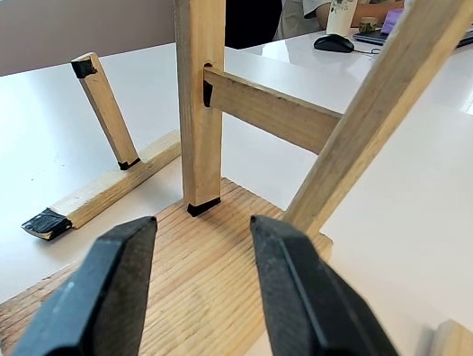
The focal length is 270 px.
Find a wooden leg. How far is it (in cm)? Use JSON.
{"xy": [431, 29], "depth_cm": 9.6}
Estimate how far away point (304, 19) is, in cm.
103.9
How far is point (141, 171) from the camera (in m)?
0.32
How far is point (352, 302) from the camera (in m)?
0.06
